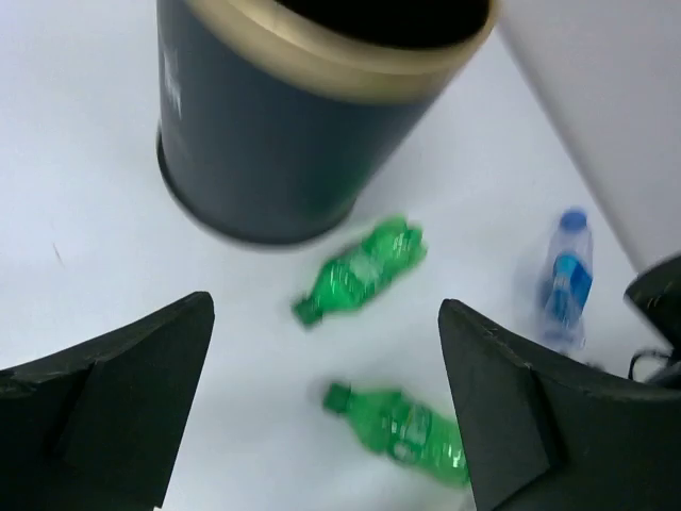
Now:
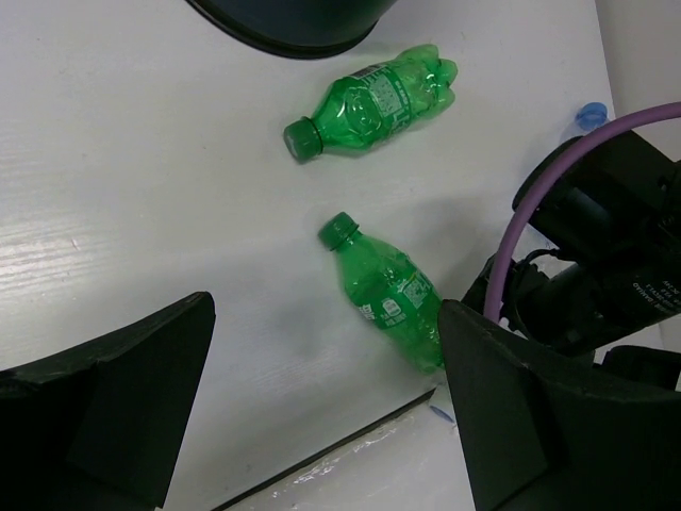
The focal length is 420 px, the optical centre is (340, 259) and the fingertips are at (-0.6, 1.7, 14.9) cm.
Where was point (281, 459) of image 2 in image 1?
out of view
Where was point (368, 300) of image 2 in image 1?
[382, 446]
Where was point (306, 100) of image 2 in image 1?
[306, 279]
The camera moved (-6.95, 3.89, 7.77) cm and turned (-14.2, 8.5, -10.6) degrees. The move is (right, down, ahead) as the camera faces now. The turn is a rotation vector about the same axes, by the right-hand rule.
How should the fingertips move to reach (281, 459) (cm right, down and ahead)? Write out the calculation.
In image 1: out of view, so can't triangulate
Estimated depth ≈ 32.8 cm
Right of the camera ≈ -4.7 cm
Down from the camera ≈ 15.8 cm
Offset = (right, down, depth) - fingertips = (-4.7, 15.8, 32.8) - (-0.6, 1.7, 14.9) = (-4.1, 14.1, 17.9) cm
Is that point where the fingertips would close? no
